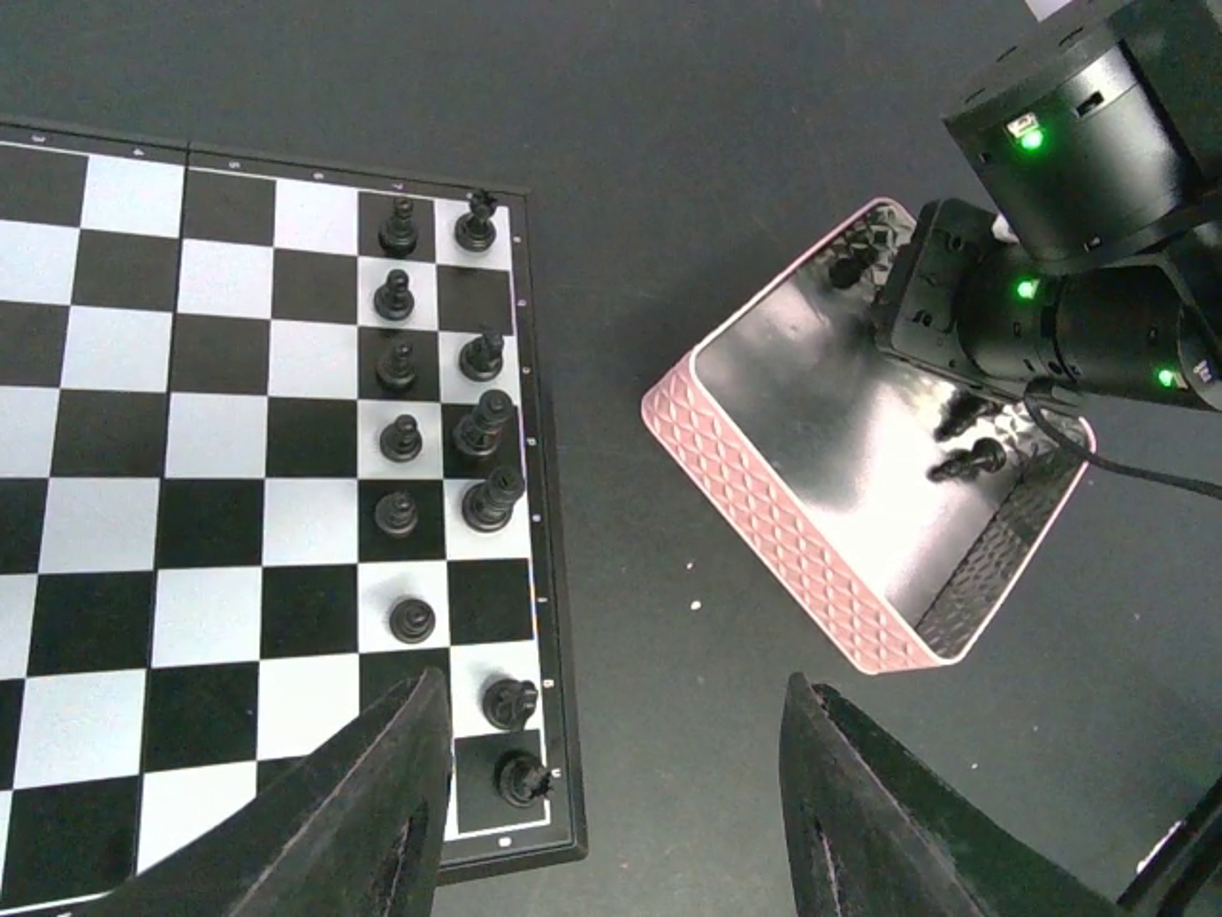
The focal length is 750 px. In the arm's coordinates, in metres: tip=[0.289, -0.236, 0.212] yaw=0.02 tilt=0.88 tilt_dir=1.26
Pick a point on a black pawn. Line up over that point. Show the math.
Black pawn: at (489, 501)
Spot straight below the gripper: (426, 738)
Gap right in the picture ≈ 0.013 m
Gap up in the picture ≈ 0.082 m
Picture right, in the arm's axes = (cos(yaw), sin(yaw)) = (cos(0.02), sin(0.02)) = (1.000, 0.020)
Picture up, in the arm's axes = (-sin(yaw), cos(yaw)) = (-0.020, 1.000)
Move = gap right · picture right + gap up · picture up = 0.013 · (1.000, 0.020) + 0.082 · (-0.020, 1.000) = (0.011, 0.082) m
Goal = tip + move = (0.289, -0.236) + (0.011, 0.082) = (0.300, -0.154) m
Distance to move = √(0.011² + 0.082²) = 0.083 m
Lined up to begin with (within 0.02 m)? 0.083 ≥ 0.02, so no
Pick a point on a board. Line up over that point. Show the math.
Board: at (201, 577)
Spot straight below the gripper: (426, 738)
Gap right in the picture ≈ -0.080 m
Gap up in the picture ≈ 0.050 m
Picture right, in the arm's axes = (cos(yaw), sin(yaw)) = (cos(0.02), sin(0.02)) = (1.000, 0.020)
Picture up, in the arm's axes = (-sin(yaw), cos(yaw)) = (-0.020, 1.000)
Move = gap right · picture right + gap up · picture up = -0.080 · (1.000, 0.020) + 0.050 · (-0.020, 1.000) = (-0.081, 0.048) m
Goal = tip + move = (0.289, -0.236) + (-0.081, 0.048) = (0.208, -0.188) m
Distance to move = √((-0.081)² + 0.048²) = 0.094 m
Lined up to begin with (within 0.02 m)? 0.094 ≥ 0.02, so no
